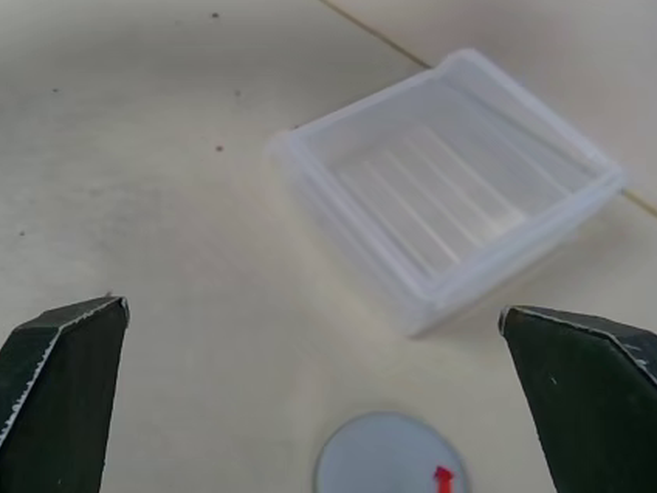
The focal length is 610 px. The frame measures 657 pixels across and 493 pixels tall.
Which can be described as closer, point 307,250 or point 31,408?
point 31,408

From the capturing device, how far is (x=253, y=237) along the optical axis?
23.8cm

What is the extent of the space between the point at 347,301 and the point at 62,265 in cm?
10.6

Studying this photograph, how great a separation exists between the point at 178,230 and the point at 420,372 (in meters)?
0.105

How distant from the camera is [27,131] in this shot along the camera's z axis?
0.255 meters

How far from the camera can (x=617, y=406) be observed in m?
0.077

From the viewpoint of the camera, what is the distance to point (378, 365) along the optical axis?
0.211 metres

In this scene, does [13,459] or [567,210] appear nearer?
[13,459]

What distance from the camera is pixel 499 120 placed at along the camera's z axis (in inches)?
10.99

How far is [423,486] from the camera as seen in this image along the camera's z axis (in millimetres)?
185

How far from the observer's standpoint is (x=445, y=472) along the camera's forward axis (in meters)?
0.189

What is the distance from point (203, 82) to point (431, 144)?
0.109 metres

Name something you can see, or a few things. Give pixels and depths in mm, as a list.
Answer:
- lid [394,489]: 184 mm

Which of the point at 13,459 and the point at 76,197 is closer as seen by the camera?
the point at 13,459

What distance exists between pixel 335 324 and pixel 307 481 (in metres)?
0.056

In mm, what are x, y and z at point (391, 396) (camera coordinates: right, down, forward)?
(20, 49, 204)

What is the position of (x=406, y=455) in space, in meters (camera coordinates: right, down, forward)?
(0.024, 0.064, 0.191)

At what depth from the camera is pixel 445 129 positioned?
0.273 m
